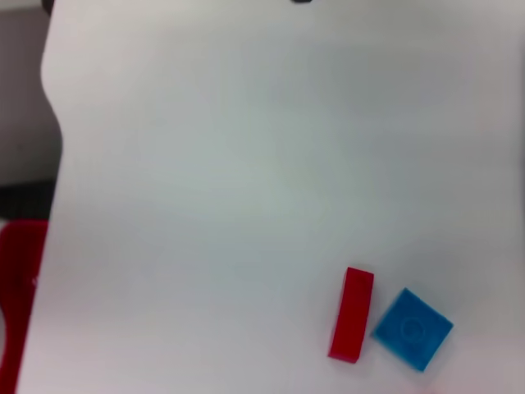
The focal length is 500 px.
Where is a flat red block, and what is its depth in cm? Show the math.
Pixel: (352, 313)
Opposite edges: (343, 360), (362, 270)
Apparent size = sqrt((362 - 343)^2 + (360 - 270)^2) = 92 px
Real size: about 5.1 cm
Depth = focal length * real size / apparent size = 500 * 5.1 / 92 = 27.7 cm
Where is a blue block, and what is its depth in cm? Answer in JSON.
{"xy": [412, 329], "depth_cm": 27.7}
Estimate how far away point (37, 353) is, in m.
0.276
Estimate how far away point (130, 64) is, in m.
0.334
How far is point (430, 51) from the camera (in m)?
0.332
